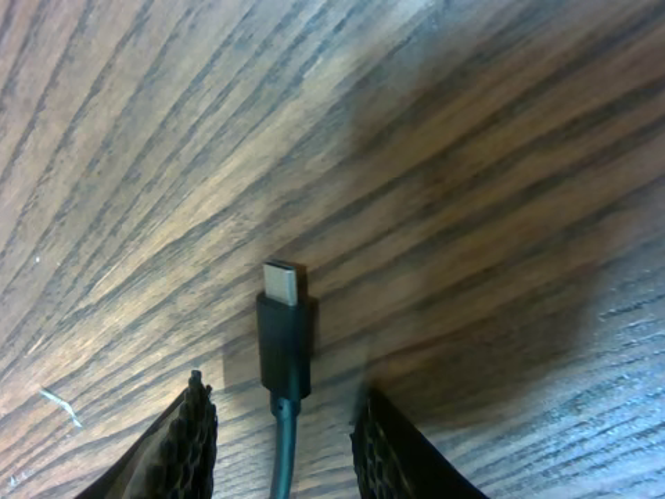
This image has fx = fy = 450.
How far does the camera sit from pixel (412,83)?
7.3 centimetres
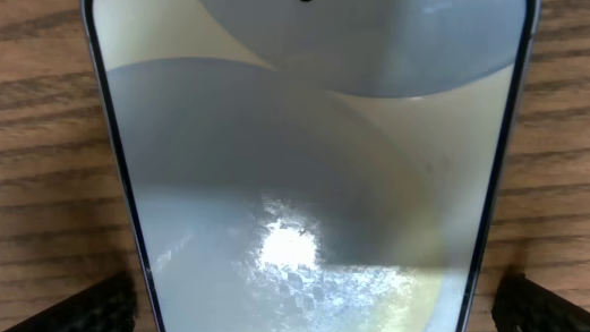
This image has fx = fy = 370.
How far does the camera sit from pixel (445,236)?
8.5 centimetres
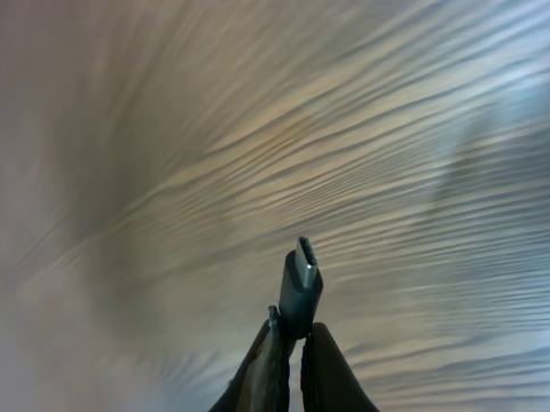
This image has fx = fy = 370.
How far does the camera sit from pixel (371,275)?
21.8 centimetres
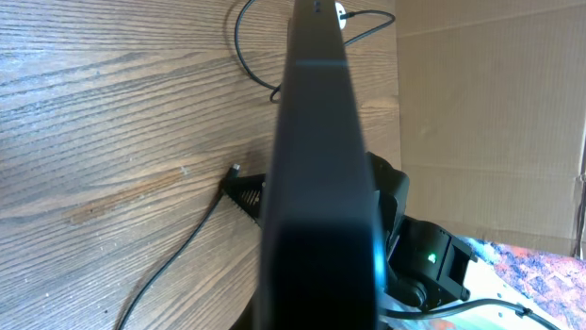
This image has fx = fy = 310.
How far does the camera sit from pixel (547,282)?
81.1 centimetres
